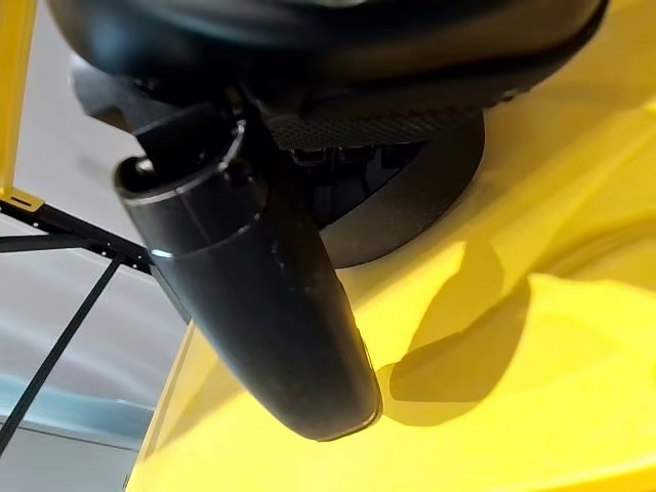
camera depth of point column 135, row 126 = 0.06 m
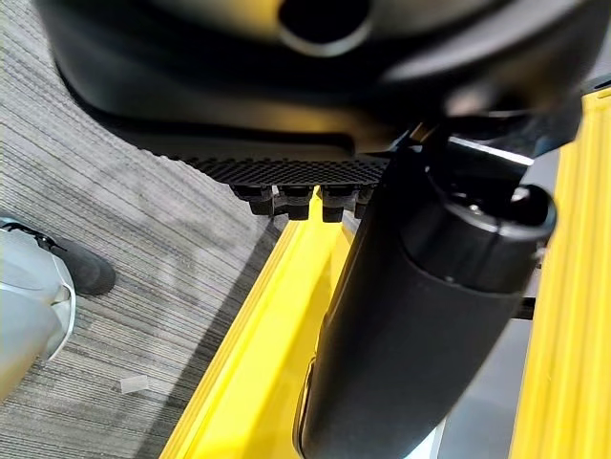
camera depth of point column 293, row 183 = 0.10 m
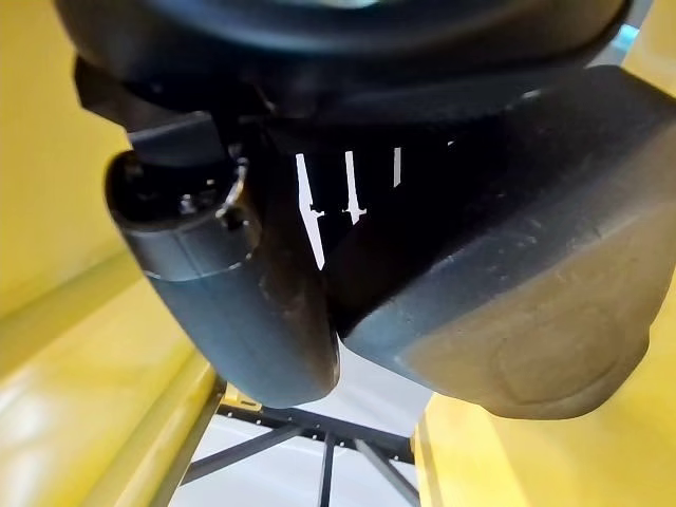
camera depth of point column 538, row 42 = 0.05 m
